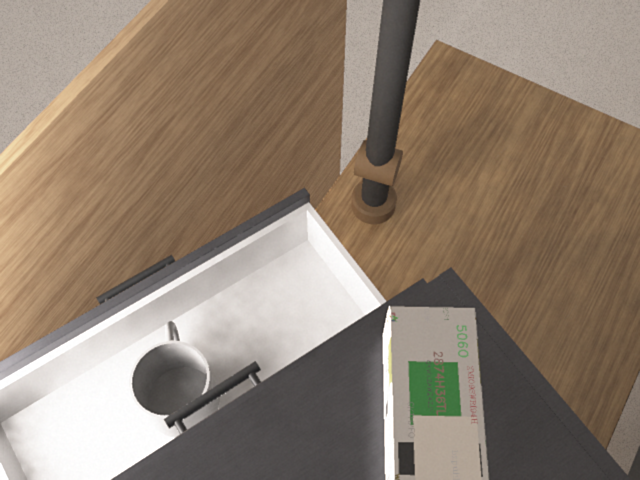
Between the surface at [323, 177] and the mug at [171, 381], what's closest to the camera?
The mug at [171, 381]
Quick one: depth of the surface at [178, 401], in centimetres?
87.4 centimetres
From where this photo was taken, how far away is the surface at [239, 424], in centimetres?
63.9 centimetres
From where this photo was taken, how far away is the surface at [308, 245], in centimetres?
97.6 centimetres
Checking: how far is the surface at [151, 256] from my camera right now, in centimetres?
129.9 centimetres
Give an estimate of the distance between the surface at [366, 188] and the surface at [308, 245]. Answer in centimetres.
26.8 centimetres
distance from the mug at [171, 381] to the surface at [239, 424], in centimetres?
26.9 centimetres
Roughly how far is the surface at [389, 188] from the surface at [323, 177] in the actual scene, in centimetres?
73.2 centimetres
